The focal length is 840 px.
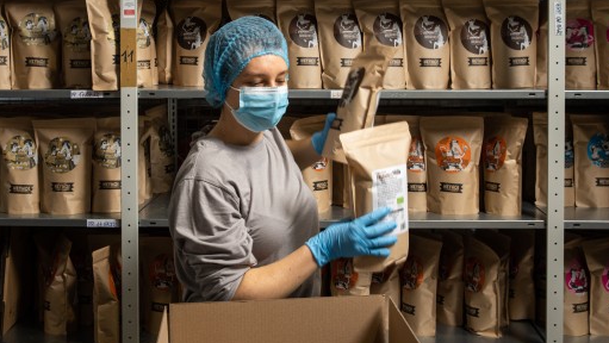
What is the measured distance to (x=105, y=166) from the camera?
3067 mm

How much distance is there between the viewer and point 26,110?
3.37 metres

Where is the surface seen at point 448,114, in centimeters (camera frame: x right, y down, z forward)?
(55, -22, 321)

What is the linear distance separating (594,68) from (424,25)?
643mm

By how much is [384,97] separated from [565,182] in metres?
0.80

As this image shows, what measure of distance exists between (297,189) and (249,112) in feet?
0.77

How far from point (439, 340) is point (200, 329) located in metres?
1.52

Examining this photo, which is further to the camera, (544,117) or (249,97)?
(544,117)

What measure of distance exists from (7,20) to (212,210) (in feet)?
5.15

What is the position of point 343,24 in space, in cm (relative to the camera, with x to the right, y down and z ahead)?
(14, -53, 303)

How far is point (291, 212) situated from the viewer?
2117 mm

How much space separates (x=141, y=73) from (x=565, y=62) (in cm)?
152

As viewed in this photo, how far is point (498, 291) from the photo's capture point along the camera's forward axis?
122 inches

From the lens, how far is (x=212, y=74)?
2.16 meters

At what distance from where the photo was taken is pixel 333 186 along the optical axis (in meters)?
3.19

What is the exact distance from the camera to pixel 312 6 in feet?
10.0

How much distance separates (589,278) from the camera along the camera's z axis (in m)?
3.16

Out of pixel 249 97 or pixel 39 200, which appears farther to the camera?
pixel 39 200

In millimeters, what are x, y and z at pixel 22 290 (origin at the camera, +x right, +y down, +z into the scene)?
(-1112, 467, 3310)

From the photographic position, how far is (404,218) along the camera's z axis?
2.00 meters

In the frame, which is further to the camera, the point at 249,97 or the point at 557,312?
the point at 557,312
